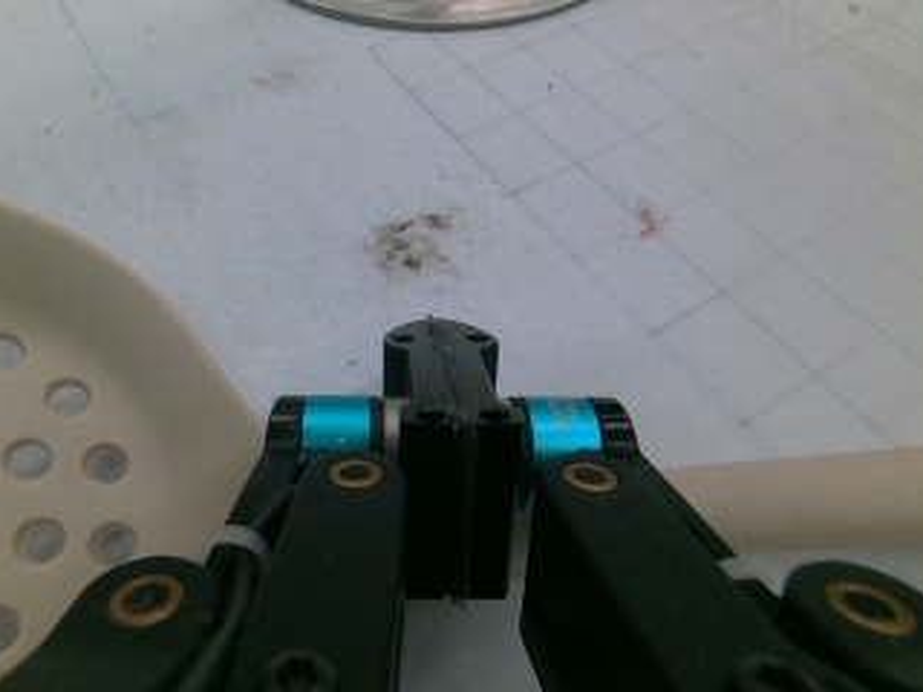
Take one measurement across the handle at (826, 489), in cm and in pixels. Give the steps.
True span: about 1.4 cm
Edges: (826, 455), (827, 545)
Span in the image = sqrt((827 - 826)^2 + (545 - 455)^2) = 90 px
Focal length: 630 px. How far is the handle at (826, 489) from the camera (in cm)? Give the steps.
Depth = focal length * true span / span in the image = 630 * 1.4 / 90 = 9.8 cm
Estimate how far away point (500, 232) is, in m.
0.14
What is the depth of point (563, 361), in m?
0.12
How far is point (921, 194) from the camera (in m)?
0.15
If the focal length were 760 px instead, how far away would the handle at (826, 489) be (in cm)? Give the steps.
Depth = focal length * true span / span in the image = 760 * 1.4 / 90 = 11.8 cm
